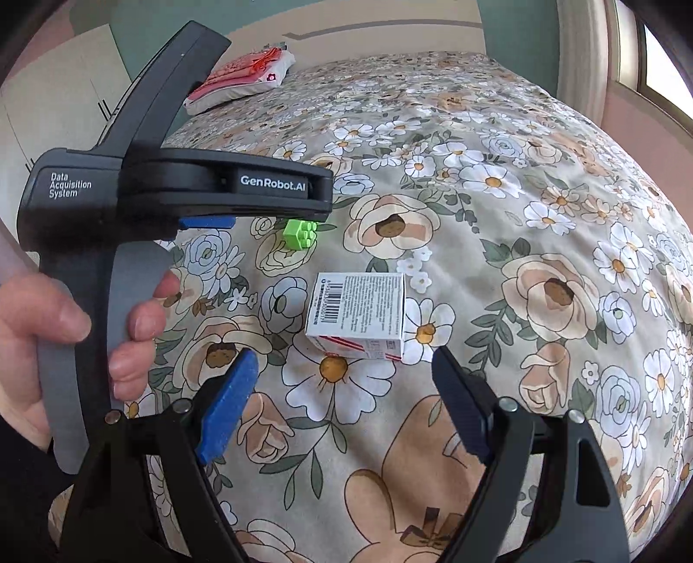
For this image, determine the depth of the point at (451,403). Tell me briefly.
Answer: Maybe 9.4 centimetres.
what is distance of the point at (193,151) to the camera
Tell me briefly.
Answer: Somewhere near 7.0 centimetres.
Need depth of the point at (472,160) from the camera. Tell me briefly.
Answer: About 29.4 centimetres from the camera.
What is the direct line distance between the point at (193,151) and the point at (194,267)? Tell me briefly.
Answer: Just about 23.7 centimetres.
I want the one farther from the camera, the point at (194,267) or the point at (468,422). Tell me briefly.
Answer: The point at (194,267) is the farther one.
